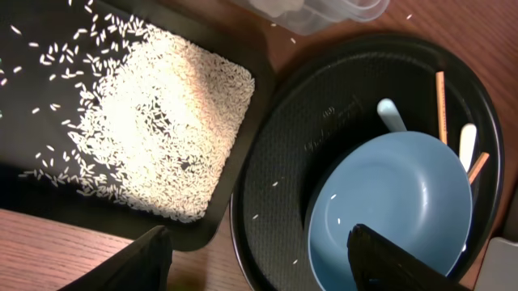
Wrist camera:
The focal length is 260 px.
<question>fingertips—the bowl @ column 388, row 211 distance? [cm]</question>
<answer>About 28 centimeters</answer>
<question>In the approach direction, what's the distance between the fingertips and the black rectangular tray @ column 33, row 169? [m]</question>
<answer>About 0.12 meters</answer>
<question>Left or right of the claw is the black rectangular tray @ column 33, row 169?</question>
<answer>Left</answer>
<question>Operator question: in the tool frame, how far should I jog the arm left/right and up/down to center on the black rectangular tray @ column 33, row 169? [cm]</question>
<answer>Left by 20 centimeters and down by 4 centimeters</answer>
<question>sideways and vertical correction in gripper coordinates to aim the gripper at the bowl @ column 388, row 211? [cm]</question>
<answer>Right by 16 centimeters and down by 14 centimeters</answer>
